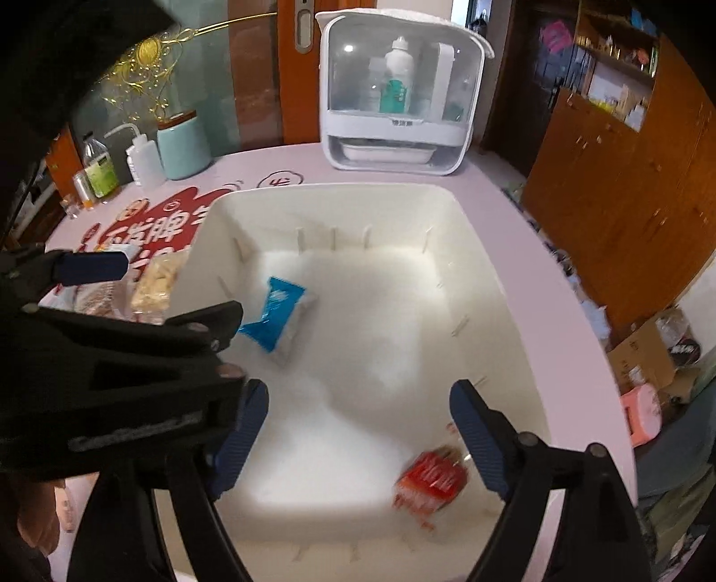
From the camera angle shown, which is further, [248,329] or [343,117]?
[343,117]

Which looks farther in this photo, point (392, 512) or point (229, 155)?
point (229, 155)

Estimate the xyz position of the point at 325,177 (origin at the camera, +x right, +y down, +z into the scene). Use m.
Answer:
(-0.057, -0.223, 0.427)

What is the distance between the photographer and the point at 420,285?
293 mm

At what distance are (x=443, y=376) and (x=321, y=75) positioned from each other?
437 millimetres

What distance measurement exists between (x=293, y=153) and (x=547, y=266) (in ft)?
1.680

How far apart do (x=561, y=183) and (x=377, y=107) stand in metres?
1.724

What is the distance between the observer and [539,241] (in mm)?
366

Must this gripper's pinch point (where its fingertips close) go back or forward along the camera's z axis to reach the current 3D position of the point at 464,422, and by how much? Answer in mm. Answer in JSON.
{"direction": "back", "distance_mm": 33}

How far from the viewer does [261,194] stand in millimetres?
246

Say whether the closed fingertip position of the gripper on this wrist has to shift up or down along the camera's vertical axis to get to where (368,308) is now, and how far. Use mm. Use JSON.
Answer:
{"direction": "up", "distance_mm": 37}

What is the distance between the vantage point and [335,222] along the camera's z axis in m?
0.285

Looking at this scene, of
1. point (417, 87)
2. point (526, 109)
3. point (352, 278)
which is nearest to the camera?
point (352, 278)

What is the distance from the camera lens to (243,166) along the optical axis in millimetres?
459

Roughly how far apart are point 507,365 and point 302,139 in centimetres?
60.7

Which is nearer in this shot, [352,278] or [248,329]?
[248,329]

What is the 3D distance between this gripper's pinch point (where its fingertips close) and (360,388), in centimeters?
10.3

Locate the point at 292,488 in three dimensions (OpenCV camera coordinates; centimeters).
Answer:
(-5.1, 13.8, 17.4)

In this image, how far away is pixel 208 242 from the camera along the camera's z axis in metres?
0.223

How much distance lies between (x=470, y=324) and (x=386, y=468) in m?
0.141

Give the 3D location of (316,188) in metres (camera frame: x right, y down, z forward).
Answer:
(-0.042, -0.119, 0.250)

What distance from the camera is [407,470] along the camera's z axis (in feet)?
0.556

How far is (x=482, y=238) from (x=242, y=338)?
0.333 metres

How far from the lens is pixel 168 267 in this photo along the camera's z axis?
0.259 metres

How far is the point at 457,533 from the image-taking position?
0.150 meters

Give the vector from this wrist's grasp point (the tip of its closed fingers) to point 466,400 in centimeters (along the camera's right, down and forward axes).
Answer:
(4.1, 0.0, -3.2)

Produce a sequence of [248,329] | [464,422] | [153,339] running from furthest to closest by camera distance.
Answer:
[248,329], [464,422], [153,339]
